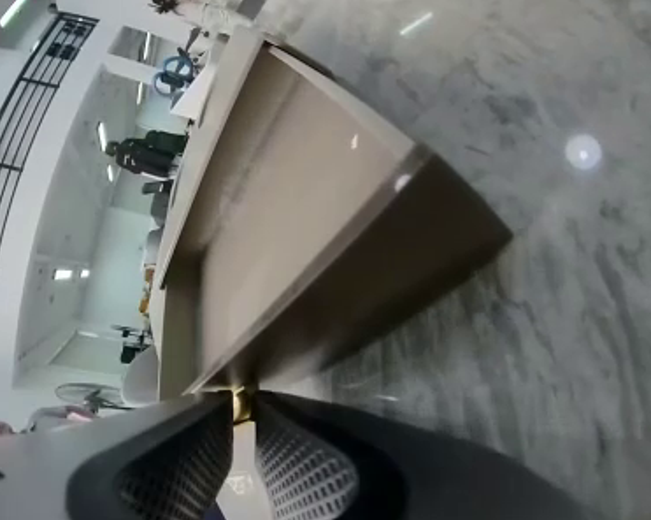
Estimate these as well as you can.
Prompt: How far does the camera sit from the point at 16,394?
[A] 1.68 m
[B] 3.30 m
Response: A

Prompt: what is distance of the point at 121,30 to the camera
[A] 5.69 m
[B] 2.77 m
[C] 1.34 m
[D] 11.72 m
Response: B

Prompt: For this image, determine the depth of the point at 21,310.
[A] 1.04 m
[B] 0.54 m
[C] 0.28 m
[D] 1.99 m
Response: D

